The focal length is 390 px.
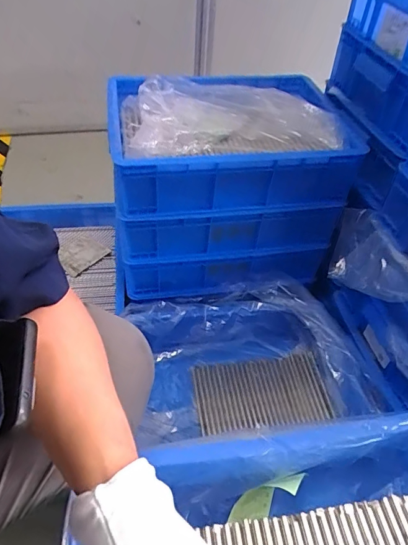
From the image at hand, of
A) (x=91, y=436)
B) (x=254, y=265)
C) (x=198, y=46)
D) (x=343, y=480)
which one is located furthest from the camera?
(x=198, y=46)

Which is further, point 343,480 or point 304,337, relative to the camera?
point 304,337

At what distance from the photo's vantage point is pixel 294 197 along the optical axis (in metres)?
0.66

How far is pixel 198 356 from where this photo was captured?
2.736ft

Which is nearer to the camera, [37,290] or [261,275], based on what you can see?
[37,290]

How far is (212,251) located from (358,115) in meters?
0.36

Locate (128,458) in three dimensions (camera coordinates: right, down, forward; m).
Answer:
(-0.048, 0.119, 0.251)

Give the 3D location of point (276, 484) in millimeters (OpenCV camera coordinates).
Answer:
(76, 221, 412)

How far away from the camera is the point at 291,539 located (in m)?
0.39

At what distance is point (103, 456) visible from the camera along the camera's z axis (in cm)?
24.5

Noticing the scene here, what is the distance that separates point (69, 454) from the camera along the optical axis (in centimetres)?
24.7

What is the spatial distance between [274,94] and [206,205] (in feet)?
0.86

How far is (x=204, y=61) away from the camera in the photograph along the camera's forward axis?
1.29m

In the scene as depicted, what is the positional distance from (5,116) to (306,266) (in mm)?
1207

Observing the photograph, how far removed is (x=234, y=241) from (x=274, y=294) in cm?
14.1

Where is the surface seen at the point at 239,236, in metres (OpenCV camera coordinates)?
(0.063, -0.066, 0.713)

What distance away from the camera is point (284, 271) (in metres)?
0.80

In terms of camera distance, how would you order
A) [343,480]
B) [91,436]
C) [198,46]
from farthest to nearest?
[198,46], [343,480], [91,436]

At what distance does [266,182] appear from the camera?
0.63 meters

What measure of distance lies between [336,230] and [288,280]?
5.32 inches

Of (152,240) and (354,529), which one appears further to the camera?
(152,240)

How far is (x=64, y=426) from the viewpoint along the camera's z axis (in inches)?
10.05

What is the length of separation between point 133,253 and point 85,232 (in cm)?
34.0
